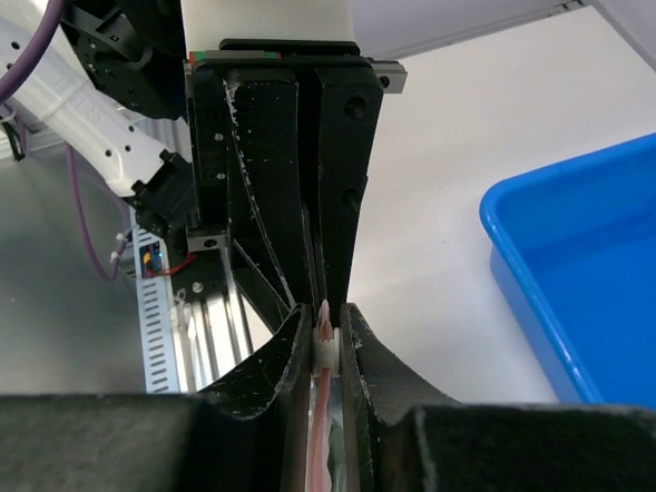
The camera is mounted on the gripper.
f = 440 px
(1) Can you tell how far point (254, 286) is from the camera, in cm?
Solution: 19.5cm.
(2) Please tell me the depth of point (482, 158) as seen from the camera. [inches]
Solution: 24.8in.
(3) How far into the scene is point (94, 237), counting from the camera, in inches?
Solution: 24.9in.
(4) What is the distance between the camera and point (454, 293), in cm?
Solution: 53.9cm.
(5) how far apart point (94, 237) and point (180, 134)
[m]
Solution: 0.209m.
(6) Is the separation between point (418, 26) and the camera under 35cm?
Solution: No.
